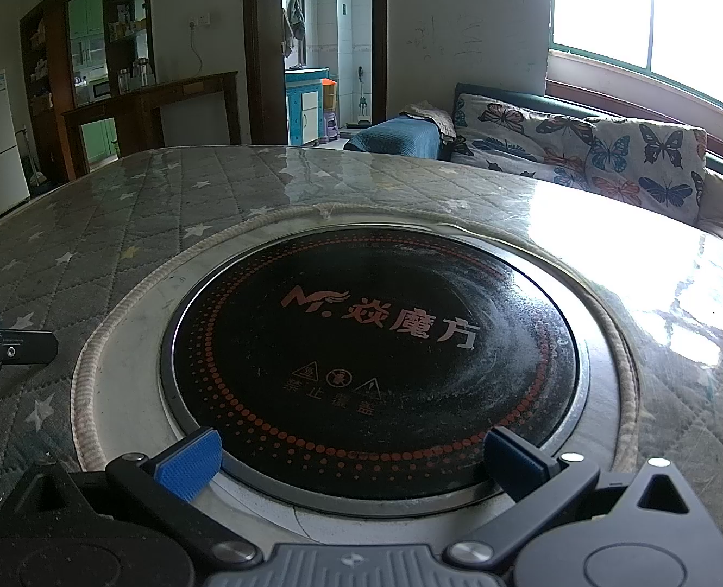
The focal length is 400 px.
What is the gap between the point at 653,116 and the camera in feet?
5.235

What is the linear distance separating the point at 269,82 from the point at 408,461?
8.359 ft

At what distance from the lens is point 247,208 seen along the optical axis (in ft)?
1.183

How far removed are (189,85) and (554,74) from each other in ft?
6.746

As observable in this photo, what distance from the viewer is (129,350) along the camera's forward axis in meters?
0.200

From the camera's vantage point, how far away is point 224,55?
2088 mm

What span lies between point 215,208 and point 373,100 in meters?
1.855

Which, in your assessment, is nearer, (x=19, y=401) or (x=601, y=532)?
(x=601, y=532)

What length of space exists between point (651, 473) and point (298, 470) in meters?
0.121

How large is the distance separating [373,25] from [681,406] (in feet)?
6.983

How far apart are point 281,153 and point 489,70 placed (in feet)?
5.248

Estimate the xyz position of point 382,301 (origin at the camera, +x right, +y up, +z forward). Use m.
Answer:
(0.012, -0.005, 0.238)

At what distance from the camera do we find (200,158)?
549 millimetres

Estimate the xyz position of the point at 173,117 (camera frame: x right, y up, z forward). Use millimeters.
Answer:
(-1254, 1231, 2358)

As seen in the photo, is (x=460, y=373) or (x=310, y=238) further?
(x=310, y=238)

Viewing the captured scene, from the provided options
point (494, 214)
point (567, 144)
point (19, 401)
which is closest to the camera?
point (19, 401)

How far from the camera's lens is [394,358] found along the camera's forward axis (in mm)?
197

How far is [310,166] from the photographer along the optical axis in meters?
0.470

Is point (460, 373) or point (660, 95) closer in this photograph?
point (460, 373)

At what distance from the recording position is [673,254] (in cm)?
31.4

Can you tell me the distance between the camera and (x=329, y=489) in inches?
5.34

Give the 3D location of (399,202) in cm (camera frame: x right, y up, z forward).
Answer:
(3.5, 8.5, 36.9)

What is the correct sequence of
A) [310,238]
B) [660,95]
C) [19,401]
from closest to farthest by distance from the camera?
[19,401] → [310,238] → [660,95]
